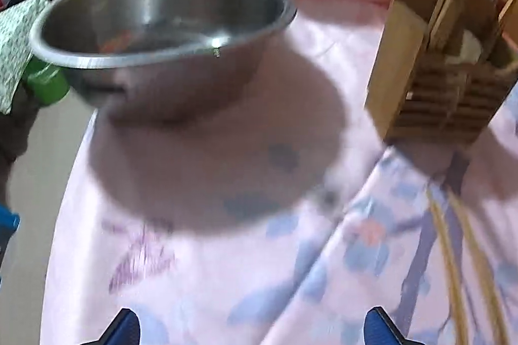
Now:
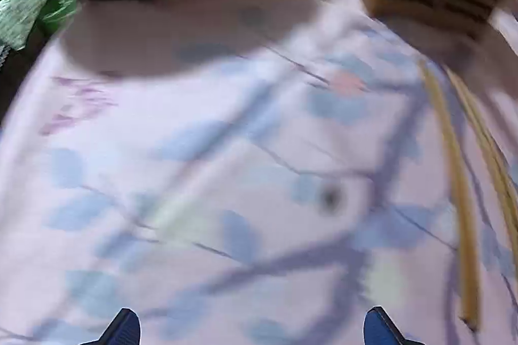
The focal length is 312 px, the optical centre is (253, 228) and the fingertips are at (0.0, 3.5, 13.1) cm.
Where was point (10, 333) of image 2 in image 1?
out of view
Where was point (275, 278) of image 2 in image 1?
out of view
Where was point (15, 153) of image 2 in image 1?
[86, 308]
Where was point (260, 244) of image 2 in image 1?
out of view
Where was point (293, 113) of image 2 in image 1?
[336, 270]
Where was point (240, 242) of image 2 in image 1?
out of view
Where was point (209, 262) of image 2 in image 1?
out of view
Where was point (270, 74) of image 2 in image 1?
[312, 231]
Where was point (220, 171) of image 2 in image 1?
[289, 329]
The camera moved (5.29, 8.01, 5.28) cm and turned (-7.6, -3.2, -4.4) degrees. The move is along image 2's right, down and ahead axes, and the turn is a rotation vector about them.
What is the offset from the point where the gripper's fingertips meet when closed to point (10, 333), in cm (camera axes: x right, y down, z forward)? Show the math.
Match in image 1: out of view, so can't triangulate
Estimated depth ≈ 13.8 cm
Right of the camera ≈ -14.7 cm
Down from the camera ≈ 6.4 cm
From the fingertips = (right, down, depth) − fingertips = (-14.7, 6.4, 13.8) − (0.0, 3.5, 13.1) = (-14.7, 2.9, 0.7) cm
Between the fingers? no
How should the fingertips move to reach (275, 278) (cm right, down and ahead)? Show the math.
Match in image 1: out of view, so can't triangulate
Estimated depth ≈ 15.5 cm
Right of the camera = (x − centre x) × depth / focal length = (275 − 253) × 15.5 / 312 = 1.1 cm
Down from the camera = (y − centre y) × depth / focal length = (278 − 228) × 15.5 / 312 = 2.5 cm
From the fingertips = (right, down, depth) − fingertips = (1.1, 2.5, 15.5) − (0.0, 3.5, 13.1) = (1.1, -1.0, 2.4) cm
Between the fingers? no
